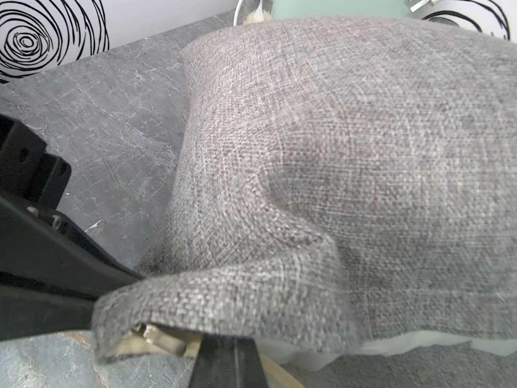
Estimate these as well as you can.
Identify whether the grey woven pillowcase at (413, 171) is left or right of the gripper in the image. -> Confirmed: right.
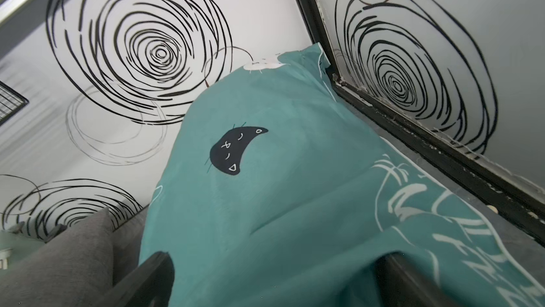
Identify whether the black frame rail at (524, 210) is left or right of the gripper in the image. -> Confirmed: right.
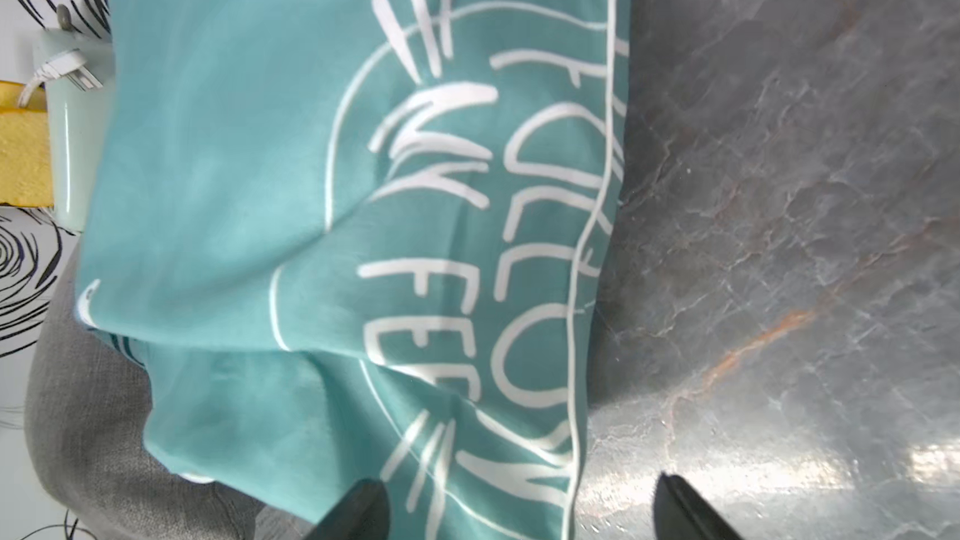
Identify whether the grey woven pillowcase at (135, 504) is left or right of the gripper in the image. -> Confirmed: left.
